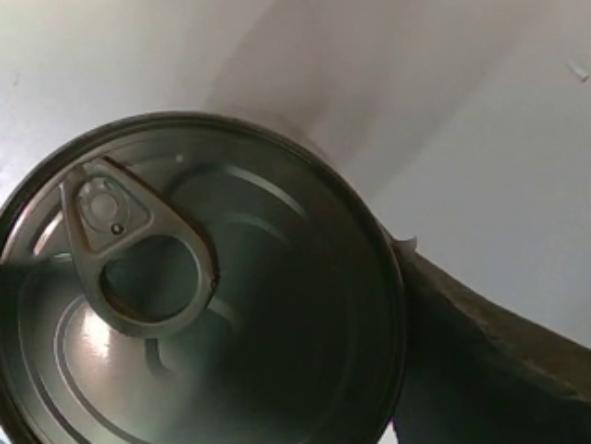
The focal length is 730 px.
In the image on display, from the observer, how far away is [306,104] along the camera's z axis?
0.264 metres

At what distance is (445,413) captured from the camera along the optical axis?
113 millimetres

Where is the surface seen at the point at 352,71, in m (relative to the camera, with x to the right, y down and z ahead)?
(0.020, -0.055, 0.263)

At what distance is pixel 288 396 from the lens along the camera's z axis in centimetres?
12.3

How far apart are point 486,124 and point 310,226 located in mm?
165

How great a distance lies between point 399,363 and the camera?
4.91 inches

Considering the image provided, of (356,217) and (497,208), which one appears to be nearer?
(356,217)

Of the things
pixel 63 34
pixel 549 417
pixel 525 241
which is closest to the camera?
pixel 549 417

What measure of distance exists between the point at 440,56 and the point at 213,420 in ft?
0.597

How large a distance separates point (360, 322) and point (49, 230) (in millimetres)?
54

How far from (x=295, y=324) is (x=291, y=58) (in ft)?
0.518

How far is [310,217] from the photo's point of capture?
12.2 centimetres

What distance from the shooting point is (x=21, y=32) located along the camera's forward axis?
0.829 feet

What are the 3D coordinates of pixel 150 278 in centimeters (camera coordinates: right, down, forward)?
(-2.4, 0.9, 12.0)

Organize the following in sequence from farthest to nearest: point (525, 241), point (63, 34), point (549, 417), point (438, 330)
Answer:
point (525, 241) > point (63, 34) > point (438, 330) > point (549, 417)

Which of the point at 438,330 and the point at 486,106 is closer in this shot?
the point at 438,330

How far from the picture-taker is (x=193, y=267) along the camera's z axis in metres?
0.120

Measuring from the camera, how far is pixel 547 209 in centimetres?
27.4

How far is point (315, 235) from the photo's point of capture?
12.2cm

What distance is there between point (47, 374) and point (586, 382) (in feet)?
0.269

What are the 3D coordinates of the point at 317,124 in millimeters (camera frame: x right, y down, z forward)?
(8, -35, 265)

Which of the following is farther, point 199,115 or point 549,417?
point 199,115

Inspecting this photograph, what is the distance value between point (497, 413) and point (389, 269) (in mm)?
35
